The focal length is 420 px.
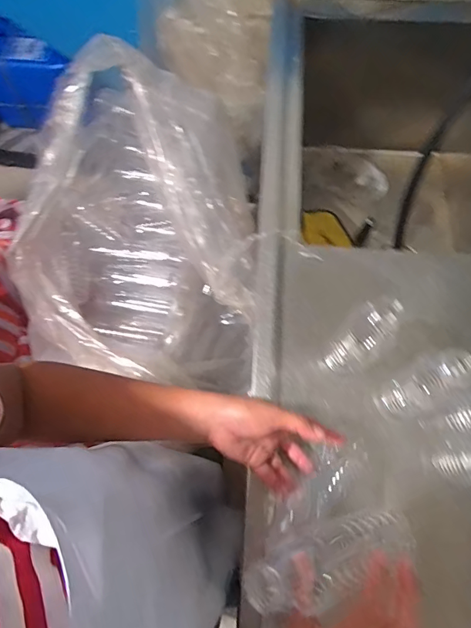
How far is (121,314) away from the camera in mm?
824

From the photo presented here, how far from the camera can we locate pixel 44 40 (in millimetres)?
1591

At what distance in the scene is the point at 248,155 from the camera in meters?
1.29

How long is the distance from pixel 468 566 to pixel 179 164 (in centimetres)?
73.6

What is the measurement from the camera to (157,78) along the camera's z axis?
72.2 cm

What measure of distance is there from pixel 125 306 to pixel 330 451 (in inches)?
19.15

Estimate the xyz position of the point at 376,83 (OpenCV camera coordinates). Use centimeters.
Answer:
(33.0, -54.0, 98.2)

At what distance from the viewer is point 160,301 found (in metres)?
0.83

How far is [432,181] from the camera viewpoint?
1.08 m

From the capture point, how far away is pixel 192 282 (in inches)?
33.63

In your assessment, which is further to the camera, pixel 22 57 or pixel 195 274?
pixel 22 57

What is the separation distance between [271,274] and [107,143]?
1.499ft

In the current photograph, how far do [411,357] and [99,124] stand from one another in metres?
0.70

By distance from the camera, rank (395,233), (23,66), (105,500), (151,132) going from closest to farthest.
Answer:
(105,500) < (151,132) < (395,233) < (23,66)

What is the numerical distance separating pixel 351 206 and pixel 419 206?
16.9 centimetres

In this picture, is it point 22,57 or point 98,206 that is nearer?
point 98,206

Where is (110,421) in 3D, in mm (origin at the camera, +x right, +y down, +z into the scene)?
(-127, 109, 426)

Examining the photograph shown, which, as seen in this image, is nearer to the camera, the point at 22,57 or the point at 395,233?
the point at 395,233

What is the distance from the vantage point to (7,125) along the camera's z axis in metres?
1.82

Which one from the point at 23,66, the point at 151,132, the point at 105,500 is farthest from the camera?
the point at 23,66

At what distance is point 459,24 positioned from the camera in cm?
86.9

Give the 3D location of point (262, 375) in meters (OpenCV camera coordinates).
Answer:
(0.036, 0.084, 0.573)

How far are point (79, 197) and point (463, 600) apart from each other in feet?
2.88
